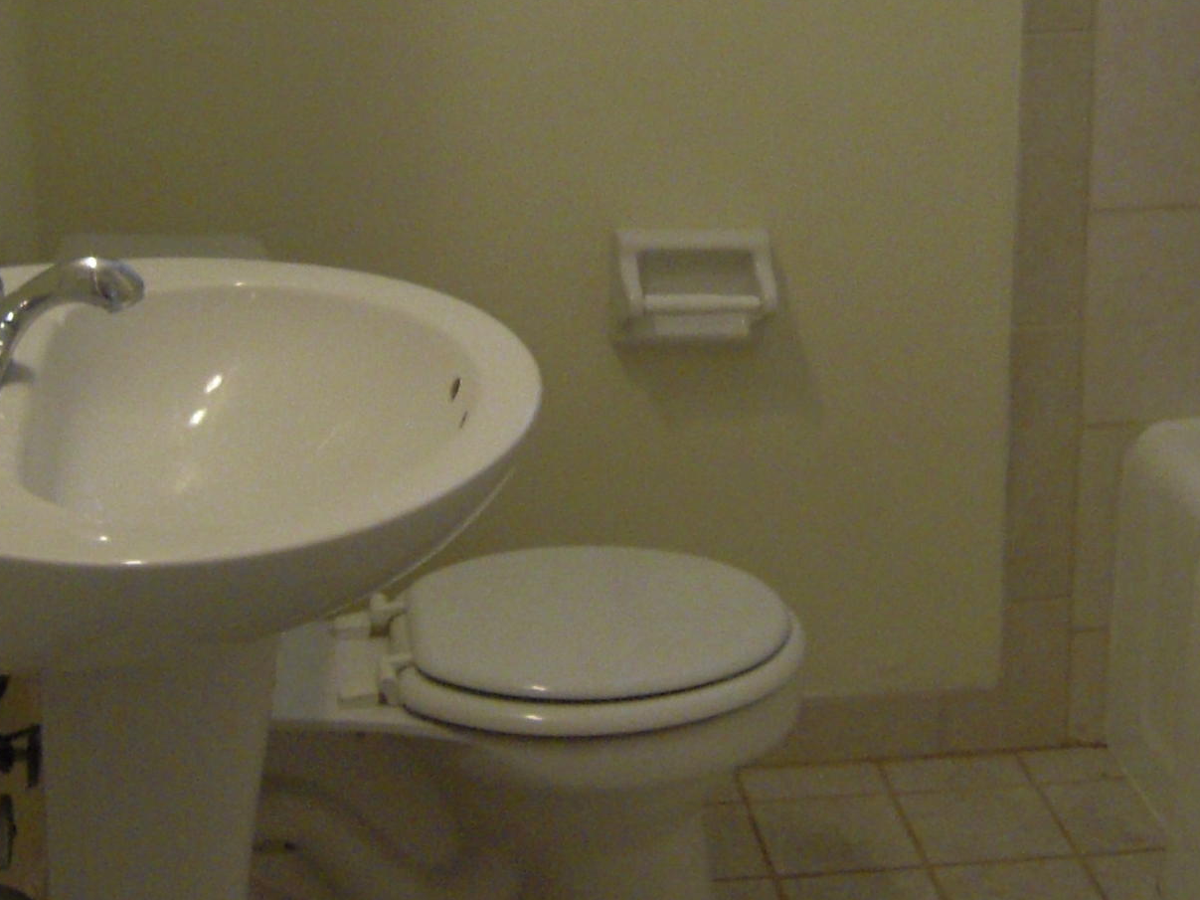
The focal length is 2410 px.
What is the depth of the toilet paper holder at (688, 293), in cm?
262.4
